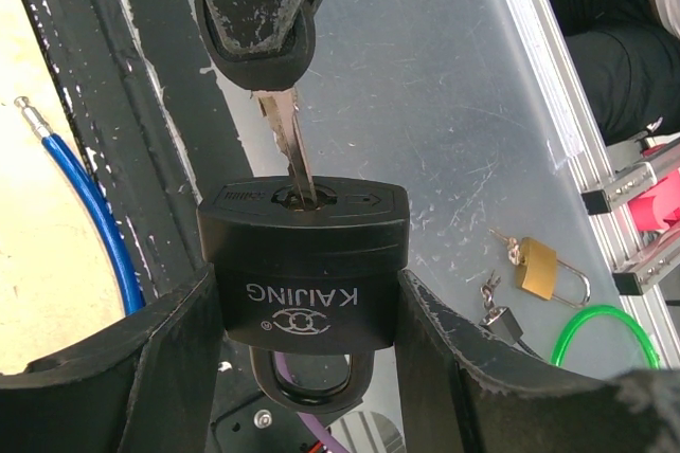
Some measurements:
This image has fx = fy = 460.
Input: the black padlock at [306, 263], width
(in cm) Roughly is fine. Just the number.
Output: 5
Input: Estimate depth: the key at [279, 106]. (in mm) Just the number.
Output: 108
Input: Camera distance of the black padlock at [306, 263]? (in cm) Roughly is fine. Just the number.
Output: 12
